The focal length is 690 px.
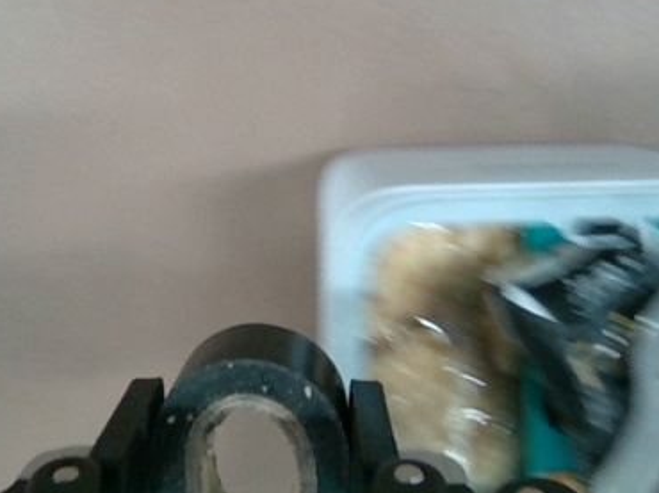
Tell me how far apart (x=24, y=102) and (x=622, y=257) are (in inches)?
9.31

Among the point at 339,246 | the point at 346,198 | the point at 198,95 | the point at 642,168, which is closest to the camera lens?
the point at 339,246

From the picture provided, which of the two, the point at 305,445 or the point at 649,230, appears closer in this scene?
the point at 305,445

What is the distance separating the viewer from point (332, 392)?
0.143 m

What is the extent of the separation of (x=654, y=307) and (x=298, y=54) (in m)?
0.168

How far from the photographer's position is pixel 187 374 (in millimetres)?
142

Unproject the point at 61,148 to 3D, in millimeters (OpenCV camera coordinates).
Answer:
(-115, -42, 288)

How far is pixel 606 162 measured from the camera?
0.245m

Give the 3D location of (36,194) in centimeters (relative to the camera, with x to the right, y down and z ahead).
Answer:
(-12.7, -2.2, 29.3)

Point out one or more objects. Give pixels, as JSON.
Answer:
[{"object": "tape ring", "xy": [253, 460]}]

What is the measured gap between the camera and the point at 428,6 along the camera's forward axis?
28.3cm

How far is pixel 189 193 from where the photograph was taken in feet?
0.974

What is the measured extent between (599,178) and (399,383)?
0.085 m

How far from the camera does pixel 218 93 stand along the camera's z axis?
287mm

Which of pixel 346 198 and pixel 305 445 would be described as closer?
pixel 305 445

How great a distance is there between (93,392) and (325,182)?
145 mm

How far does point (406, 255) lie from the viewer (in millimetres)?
207

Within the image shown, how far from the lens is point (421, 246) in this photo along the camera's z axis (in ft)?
0.680
